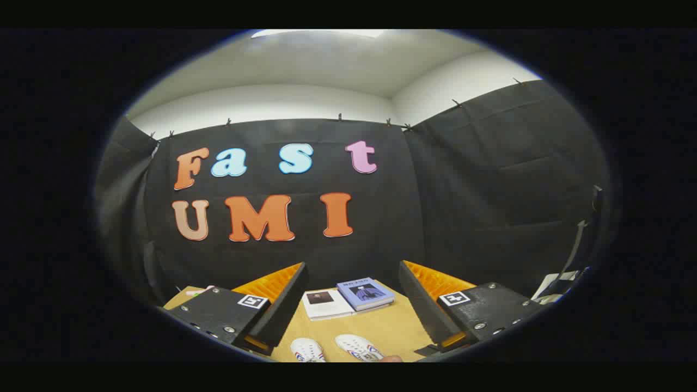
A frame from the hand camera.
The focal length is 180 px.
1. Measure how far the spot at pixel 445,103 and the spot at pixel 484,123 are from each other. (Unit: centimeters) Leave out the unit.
52.5
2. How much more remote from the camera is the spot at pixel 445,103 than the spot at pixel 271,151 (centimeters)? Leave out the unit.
22.7
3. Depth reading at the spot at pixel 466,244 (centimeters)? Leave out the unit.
86.8
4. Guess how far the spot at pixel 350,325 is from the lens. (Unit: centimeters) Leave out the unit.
51.4
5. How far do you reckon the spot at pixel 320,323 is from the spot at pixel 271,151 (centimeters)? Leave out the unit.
95.3
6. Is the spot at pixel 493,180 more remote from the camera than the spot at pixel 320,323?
Yes
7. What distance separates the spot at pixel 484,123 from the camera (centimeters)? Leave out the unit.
72.1
